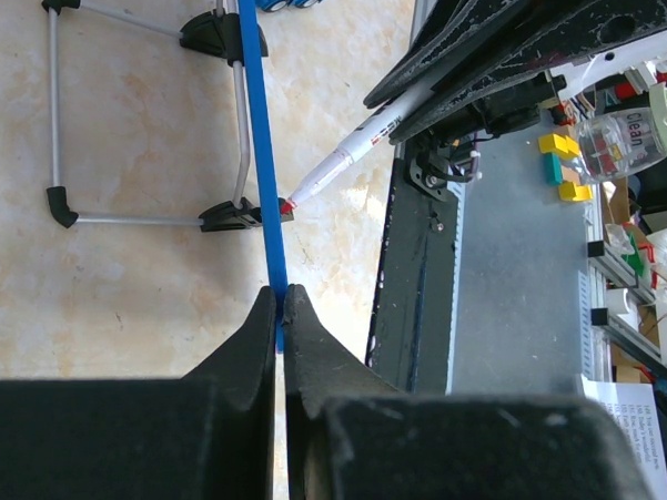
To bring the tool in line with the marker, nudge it right.
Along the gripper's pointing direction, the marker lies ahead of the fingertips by 6.7 cm.
